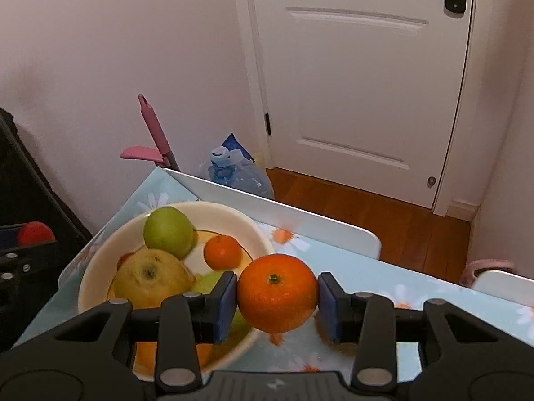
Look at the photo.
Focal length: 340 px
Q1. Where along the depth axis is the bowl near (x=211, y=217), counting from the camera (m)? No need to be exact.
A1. 0.36 metres

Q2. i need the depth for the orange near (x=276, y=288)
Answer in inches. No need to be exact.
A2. 5 inches

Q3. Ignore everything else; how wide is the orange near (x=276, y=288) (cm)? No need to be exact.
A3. 3 centimetres

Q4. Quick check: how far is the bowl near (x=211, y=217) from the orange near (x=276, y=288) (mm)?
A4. 249 millimetres

